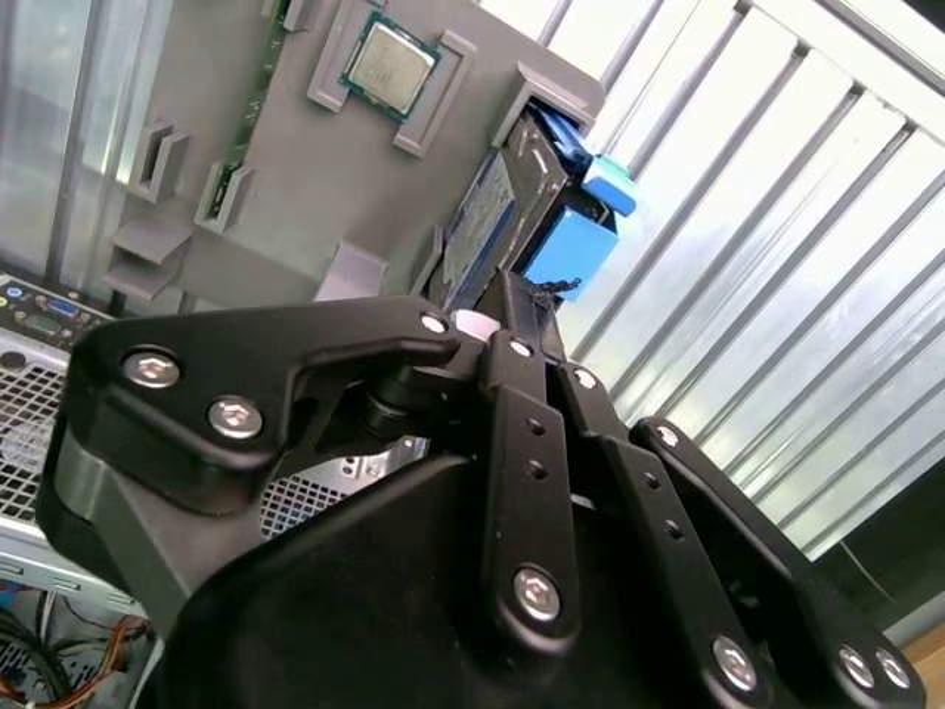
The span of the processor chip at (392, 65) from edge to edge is 1.4 inches.
